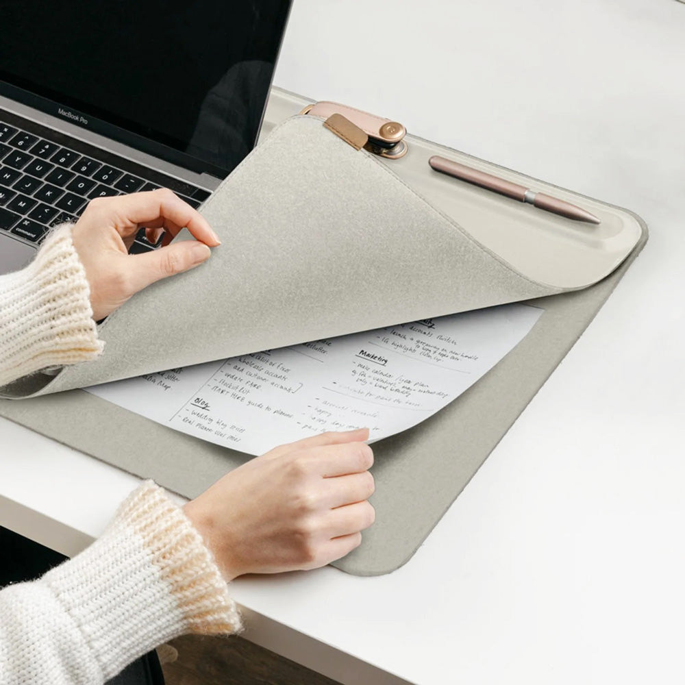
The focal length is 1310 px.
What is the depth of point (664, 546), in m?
0.722
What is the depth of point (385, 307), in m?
0.785
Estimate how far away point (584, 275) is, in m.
0.837
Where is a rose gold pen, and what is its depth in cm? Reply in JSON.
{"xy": [510, 189], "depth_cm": 87.7}
